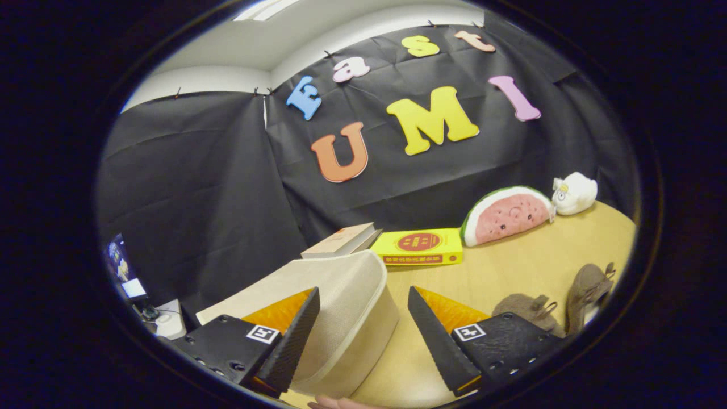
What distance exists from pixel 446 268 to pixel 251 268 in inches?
38.87

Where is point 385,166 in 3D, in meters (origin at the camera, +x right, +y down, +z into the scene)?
(0.078, -0.227, 0.849)

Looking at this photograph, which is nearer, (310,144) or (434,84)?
(434,84)

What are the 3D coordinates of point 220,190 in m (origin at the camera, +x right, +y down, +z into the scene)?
(-0.891, -0.118, 0.817)

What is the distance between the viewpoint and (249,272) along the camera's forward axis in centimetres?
81.1

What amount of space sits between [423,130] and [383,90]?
1.148 feet

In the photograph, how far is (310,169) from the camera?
105.2 centimetres

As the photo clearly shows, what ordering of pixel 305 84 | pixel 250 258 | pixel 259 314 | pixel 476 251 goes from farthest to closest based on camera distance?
pixel 305 84 → pixel 250 258 → pixel 476 251 → pixel 259 314

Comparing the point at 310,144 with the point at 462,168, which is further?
the point at 310,144

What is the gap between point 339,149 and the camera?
0.952 meters

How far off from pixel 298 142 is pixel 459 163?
981 millimetres

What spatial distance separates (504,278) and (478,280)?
5.8 centimetres

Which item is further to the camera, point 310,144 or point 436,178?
point 310,144

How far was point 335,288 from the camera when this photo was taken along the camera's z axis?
0.172 m

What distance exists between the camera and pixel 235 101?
903 mm

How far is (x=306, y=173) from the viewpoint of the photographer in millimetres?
1061

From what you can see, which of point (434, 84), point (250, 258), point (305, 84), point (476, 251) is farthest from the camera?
point (305, 84)

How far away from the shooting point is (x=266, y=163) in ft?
3.585

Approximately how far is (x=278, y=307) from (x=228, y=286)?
1013 millimetres

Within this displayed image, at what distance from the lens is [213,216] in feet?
2.472

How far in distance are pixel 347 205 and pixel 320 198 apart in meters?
0.185

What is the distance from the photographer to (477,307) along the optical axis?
219 mm

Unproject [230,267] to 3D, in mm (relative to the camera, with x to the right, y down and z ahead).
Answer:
(-768, 380, 745)
